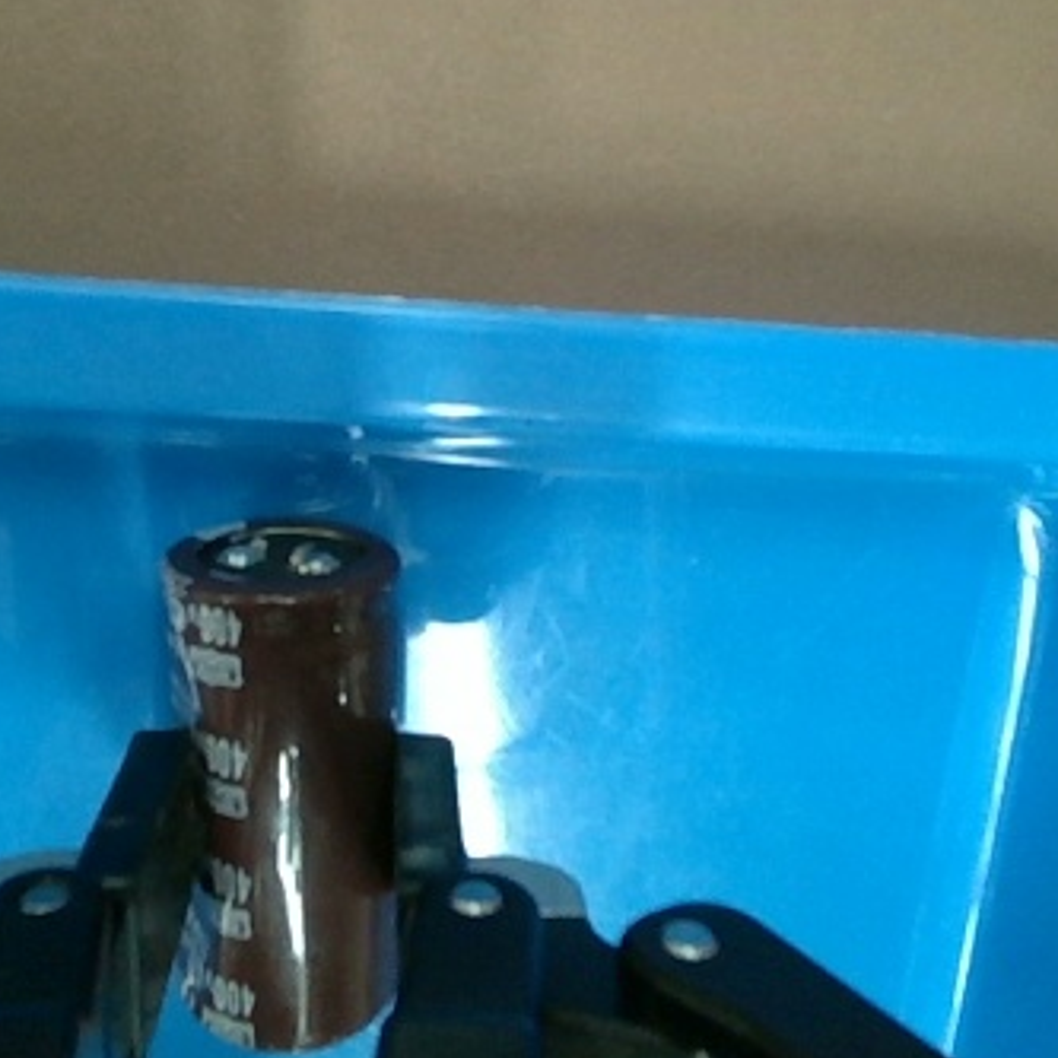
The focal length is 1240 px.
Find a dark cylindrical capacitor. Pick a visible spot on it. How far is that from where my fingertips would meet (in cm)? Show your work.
Where the fingertips would meet: pixel (288, 854), depth ≈ 16.4 cm
Dark cylindrical capacitor: pixel (287, 662), depth ≈ 14.0 cm
Forward = object depth - fingertip depth = 14.0 - 16.4 = -2.4 cm
Right of the fingertips ≈ 0.1 cm
Down from the fingertips ≈ -3.1 cm
Total distance = sqrt(forward^2 + right^2 + down^2) = sqrt((-2.4)^2 + 0.1^2 + (-3.1)^2) = 3.9 cm
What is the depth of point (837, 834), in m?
0.185
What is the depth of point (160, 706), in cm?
17.2
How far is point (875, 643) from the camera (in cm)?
18.0
